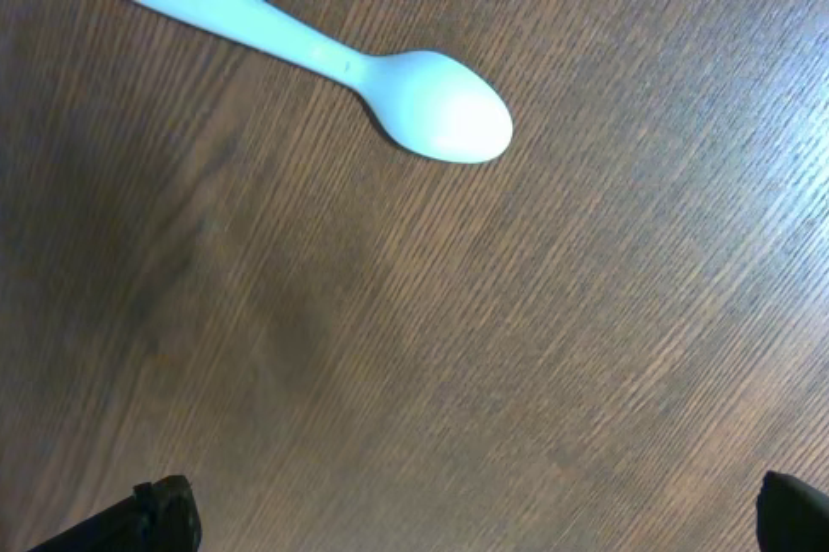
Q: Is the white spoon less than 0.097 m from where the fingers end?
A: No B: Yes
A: A
